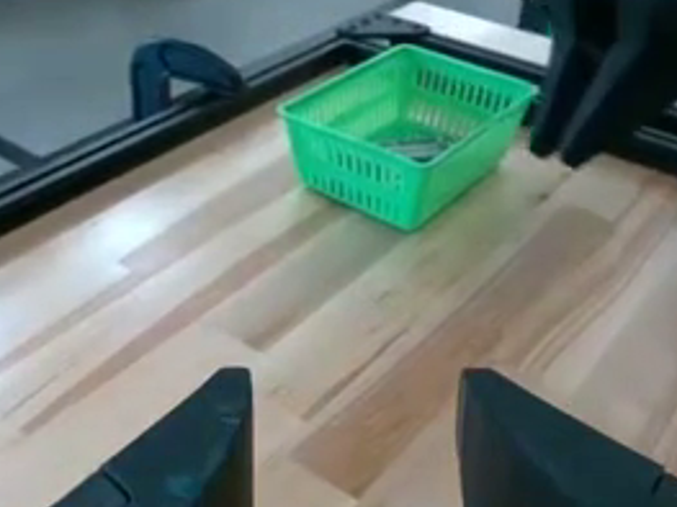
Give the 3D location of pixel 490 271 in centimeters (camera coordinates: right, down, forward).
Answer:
(8.8, 1.1, 49.6)

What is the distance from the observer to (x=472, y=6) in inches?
133.85

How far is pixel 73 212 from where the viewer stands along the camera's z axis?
0.517 metres

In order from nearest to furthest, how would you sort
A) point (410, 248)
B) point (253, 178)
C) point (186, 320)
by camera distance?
1. point (186, 320)
2. point (410, 248)
3. point (253, 178)

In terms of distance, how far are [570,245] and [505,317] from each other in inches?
3.53

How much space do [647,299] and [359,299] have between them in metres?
0.165

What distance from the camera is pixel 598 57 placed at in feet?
1.293

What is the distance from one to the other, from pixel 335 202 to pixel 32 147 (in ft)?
6.571

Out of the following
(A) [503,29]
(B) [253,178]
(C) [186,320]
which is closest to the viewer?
(C) [186,320]

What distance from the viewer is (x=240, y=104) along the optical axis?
0.635 metres

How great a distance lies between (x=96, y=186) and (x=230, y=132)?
0.384 ft

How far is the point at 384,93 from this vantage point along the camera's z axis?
617 mm

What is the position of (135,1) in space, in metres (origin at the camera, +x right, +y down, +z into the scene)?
(-0.821, -1.013, 3.321)

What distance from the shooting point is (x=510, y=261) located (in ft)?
1.656

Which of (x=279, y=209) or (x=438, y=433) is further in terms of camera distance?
(x=279, y=209)

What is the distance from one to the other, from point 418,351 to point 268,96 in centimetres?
30.3

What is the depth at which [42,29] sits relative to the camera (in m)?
3.051

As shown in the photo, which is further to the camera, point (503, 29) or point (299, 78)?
point (503, 29)

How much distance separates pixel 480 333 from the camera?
1.471 feet

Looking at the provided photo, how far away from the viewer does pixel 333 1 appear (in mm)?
3422

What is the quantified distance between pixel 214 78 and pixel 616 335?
342 millimetres

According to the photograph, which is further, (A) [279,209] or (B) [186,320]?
(A) [279,209]

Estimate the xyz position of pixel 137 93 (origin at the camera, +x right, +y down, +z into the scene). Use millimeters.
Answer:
(-160, -127, 657)
